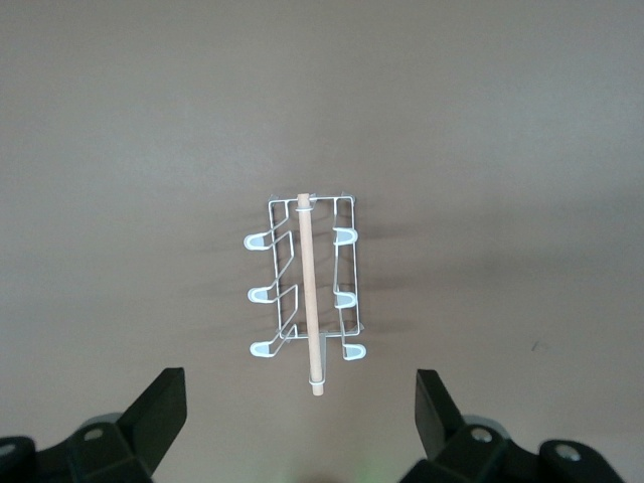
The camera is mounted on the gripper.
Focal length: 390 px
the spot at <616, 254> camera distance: 62.6 centimetres
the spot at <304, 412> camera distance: 68.3 centimetres
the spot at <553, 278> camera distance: 63.5 centimetres
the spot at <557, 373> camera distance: 66.2 centimetres
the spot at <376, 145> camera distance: 60.7 centimetres
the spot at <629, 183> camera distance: 60.8 centimetres
